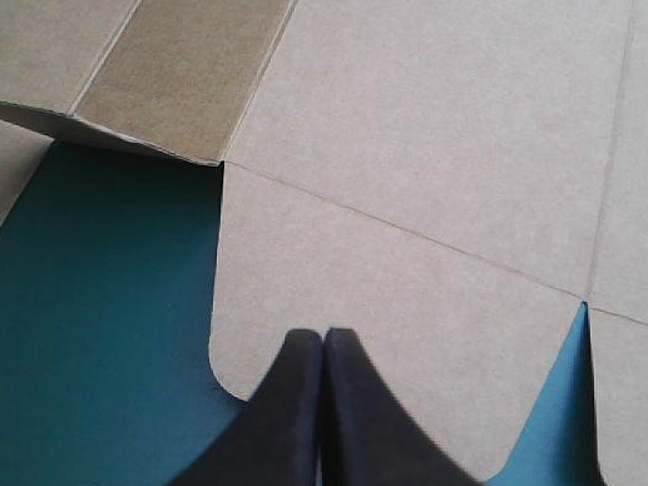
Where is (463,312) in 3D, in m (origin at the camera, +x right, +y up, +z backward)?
(0.066, -0.033, -0.298)

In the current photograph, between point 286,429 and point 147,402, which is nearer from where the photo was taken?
point 286,429

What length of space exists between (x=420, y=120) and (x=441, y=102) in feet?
0.060

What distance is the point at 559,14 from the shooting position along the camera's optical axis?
0.370m

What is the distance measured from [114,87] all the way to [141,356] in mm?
147

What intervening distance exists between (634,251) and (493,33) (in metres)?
0.148

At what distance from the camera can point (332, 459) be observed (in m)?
0.095

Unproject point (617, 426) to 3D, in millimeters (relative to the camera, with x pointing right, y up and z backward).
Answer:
(129, -81, -283)

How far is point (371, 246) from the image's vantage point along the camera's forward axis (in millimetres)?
308

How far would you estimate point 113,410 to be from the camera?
278 millimetres

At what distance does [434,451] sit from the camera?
0.080 m

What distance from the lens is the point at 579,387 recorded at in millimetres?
290

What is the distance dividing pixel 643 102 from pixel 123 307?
0.985 feet

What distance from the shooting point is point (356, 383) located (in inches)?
3.80

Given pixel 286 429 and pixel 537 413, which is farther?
pixel 537 413

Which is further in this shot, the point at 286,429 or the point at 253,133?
the point at 253,133

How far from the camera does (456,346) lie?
292 millimetres

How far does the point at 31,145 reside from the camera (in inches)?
12.73

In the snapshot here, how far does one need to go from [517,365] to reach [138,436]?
172 millimetres

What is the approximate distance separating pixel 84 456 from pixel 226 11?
0.247 meters

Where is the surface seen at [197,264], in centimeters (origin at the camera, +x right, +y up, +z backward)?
(-6.2, -1.1, -30.5)
